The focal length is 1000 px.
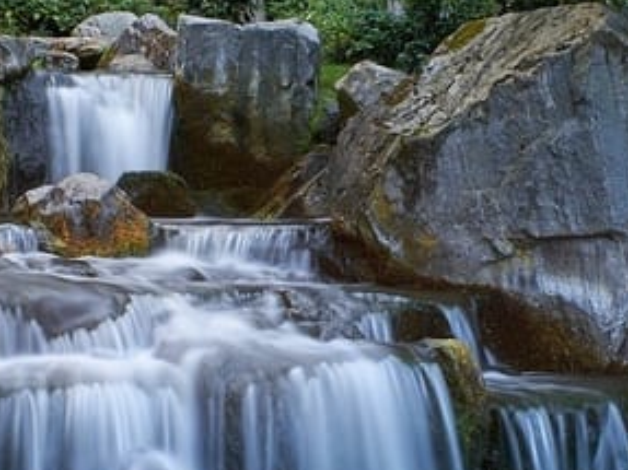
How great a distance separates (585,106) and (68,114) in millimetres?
6072

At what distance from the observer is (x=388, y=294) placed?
21.4ft

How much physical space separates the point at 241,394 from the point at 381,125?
326 centimetres

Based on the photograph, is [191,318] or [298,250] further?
[298,250]

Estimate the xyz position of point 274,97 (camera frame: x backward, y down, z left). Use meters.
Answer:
(-11.02, -1.51, 0.42)

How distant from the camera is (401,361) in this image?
17.4ft

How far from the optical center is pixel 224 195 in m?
10.9

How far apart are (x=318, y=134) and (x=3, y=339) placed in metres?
6.10

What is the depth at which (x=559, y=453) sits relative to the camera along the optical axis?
17.4 ft

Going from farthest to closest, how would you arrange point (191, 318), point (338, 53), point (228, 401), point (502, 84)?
point (338, 53), point (502, 84), point (191, 318), point (228, 401)

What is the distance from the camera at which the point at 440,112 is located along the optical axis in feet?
23.8

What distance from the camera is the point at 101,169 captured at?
420 inches

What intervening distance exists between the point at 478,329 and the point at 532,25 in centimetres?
244

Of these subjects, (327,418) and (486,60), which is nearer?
(327,418)

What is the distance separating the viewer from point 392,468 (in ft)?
16.7

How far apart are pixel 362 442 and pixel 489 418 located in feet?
2.37

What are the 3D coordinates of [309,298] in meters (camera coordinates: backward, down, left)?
(-6.20, 0.40, 0.02)

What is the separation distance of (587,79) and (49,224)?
4342 mm

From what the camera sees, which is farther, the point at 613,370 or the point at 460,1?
the point at 460,1

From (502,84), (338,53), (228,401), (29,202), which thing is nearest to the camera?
(228,401)

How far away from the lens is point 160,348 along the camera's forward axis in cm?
546

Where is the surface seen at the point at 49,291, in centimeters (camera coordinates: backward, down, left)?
(-584, 33, 153)

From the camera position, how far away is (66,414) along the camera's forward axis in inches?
184
